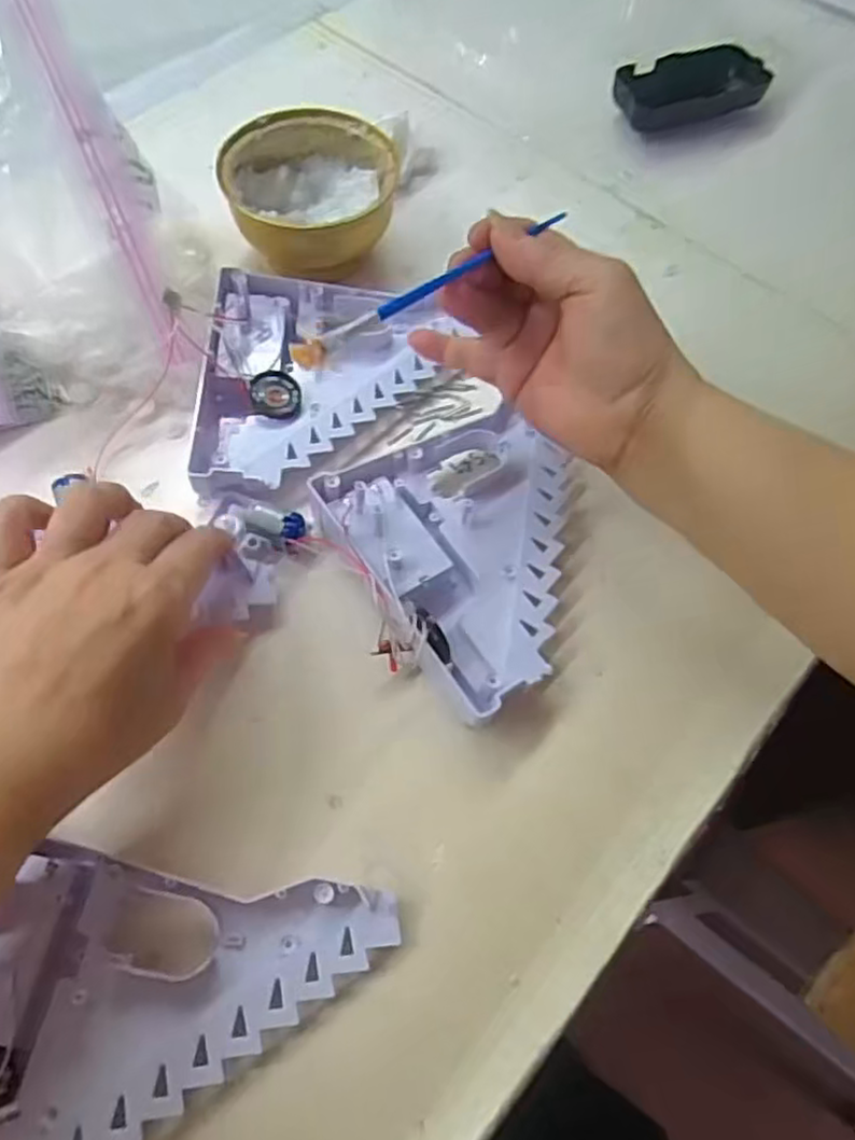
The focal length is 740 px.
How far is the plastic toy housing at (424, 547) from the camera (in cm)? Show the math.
Opposite edges: (323, 473), (495, 715)
Actual span ≈ 14.1 cm
Apparent span = √((495 - 323)² + (715 - 473)²) = 297 px
Distance from the camera = focal length · actual span / apparent span = 740 · 14.1 / 297 = 35.1 cm
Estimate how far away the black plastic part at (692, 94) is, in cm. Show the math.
Opposite edges: (616, 106), (770, 70)
Actual span ≈ 11.3 cm
Apparent span = √((770 - 616)² + (106 - 70)²) = 158 px
Distance from the camera = focal length · actual span / apparent span = 740 · 11.3 / 158 = 52.9 cm
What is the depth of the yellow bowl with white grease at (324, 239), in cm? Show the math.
Opposite edges: (216, 181), (399, 181)
Actual span ≈ 10.8 cm
Apparent span = 399 - 216 = 183 px
Distance from the camera = focal length · actual span / apparent span = 740 · 10.8 / 183 = 43.7 cm
